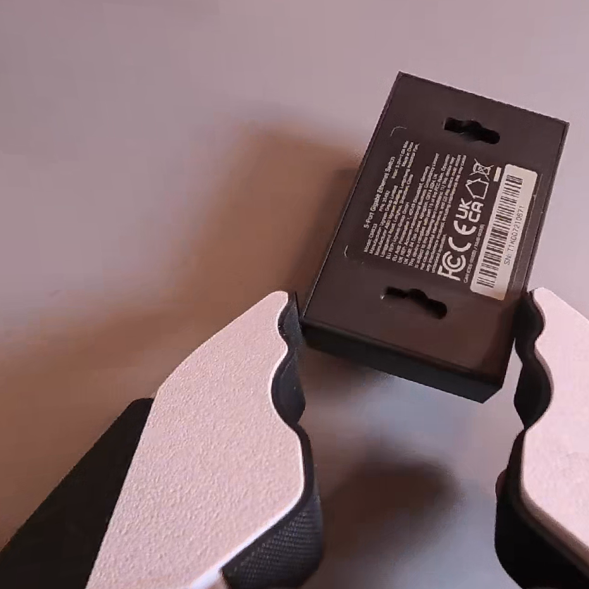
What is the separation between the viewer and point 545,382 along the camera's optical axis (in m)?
0.085

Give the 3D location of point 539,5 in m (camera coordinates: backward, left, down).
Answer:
(-0.203, -0.104, -0.121)

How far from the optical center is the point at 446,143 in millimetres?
139

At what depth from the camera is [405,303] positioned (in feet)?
0.413

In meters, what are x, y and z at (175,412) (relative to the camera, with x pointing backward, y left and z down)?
(-0.094, 0.019, 0.021)

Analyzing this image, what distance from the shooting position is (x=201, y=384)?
9.9cm

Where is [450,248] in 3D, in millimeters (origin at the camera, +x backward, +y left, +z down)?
(-127, -42, -12)

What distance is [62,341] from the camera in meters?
0.194

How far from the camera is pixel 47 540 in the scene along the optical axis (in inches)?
2.93

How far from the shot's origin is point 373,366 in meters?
0.134

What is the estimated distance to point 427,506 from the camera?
14.9cm

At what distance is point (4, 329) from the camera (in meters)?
0.200
